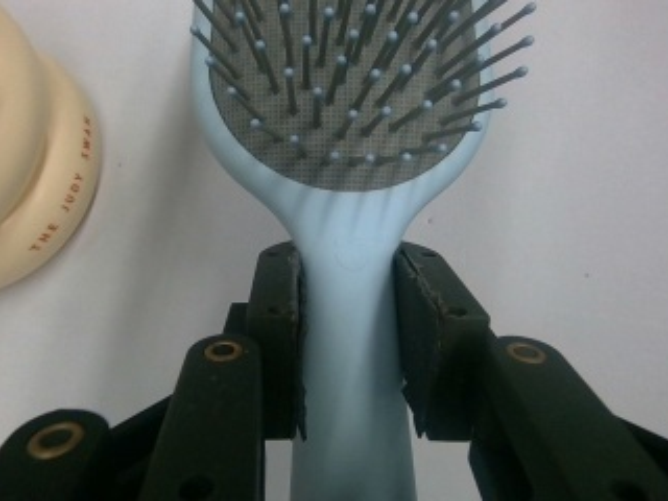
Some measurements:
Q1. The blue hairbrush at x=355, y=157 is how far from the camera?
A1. 0.081 m.

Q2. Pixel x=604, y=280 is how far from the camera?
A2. 0.167 m.

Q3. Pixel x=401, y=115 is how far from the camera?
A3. 0.081 m.

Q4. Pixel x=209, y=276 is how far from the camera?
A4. 0.168 m.

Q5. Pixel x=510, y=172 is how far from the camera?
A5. 0.176 m.

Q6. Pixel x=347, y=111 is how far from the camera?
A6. 0.079 m.

